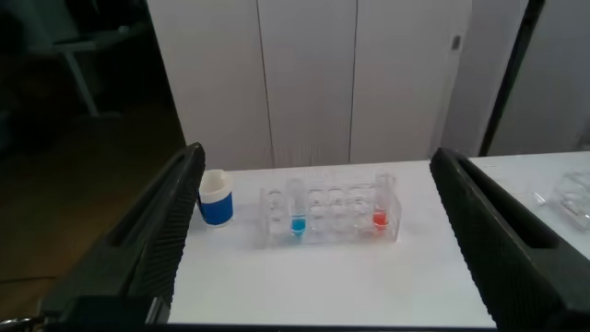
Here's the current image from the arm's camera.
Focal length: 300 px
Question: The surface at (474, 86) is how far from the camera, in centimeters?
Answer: The surface at (474, 86) is at a depth of 124.1 centimeters.

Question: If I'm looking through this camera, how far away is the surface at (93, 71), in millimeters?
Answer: In camera coordinates, the surface at (93, 71) has a depth of 2993 millimeters.

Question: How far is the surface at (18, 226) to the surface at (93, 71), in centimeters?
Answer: Going straight from the surface at (18, 226) to the surface at (93, 71) covers 184.5 centimeters.

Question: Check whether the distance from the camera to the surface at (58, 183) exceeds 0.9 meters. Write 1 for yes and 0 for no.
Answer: 1

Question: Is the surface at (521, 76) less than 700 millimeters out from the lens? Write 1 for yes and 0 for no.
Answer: 0

